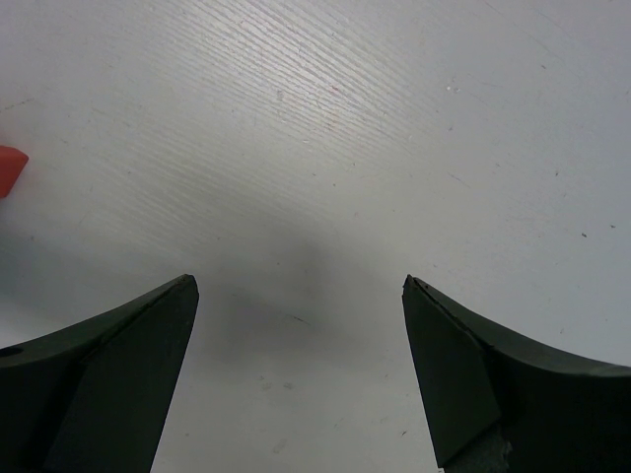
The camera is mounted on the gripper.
1. how far sideways is the red-orange block at (14,160) from the tool tip
[cm]
Left by 16.1 centimeters
2. How far forward is the red-orange block at (14,160), measured from the fingertips along where the gripper points (cm)?
8.6 centimeters
